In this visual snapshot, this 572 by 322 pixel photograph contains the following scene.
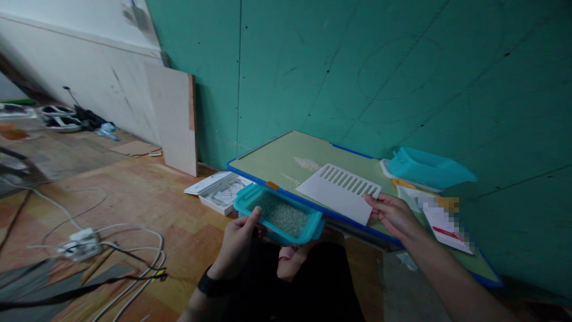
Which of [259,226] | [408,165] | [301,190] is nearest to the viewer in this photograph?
[259,226]

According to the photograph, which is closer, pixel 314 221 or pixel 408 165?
pixel 314 221

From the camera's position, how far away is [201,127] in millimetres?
1051

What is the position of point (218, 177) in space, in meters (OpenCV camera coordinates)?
(-0.561, 0.188, 1.142)

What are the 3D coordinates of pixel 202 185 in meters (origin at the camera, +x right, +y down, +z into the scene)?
(-0.631, 0.257, 1.042)

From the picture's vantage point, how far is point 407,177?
1.535ft

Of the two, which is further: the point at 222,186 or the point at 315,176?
the point at 222,186

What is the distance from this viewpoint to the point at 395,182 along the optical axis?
47.4 centimetres

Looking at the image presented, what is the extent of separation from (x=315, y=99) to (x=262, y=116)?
0.295m

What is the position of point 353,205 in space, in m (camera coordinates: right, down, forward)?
(0.150, 0.138, 0.315)

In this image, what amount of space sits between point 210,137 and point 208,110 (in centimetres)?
26.9

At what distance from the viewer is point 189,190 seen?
1.043 meters

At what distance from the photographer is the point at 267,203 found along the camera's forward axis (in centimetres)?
40.0

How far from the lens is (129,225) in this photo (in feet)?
2.744

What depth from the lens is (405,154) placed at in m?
0.485

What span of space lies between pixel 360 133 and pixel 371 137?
52mm

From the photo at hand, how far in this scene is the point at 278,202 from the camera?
0.410m

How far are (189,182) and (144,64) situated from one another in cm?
103.0

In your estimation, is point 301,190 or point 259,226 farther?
point 301,190

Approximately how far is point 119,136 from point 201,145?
1.204 m

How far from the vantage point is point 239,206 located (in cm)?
30.9

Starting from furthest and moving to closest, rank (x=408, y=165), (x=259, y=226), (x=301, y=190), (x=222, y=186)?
(x=222, y=186), (x=408, y=165), (x=301, y=190), (x=259, y=226)

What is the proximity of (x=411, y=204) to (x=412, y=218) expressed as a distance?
0.636 ft
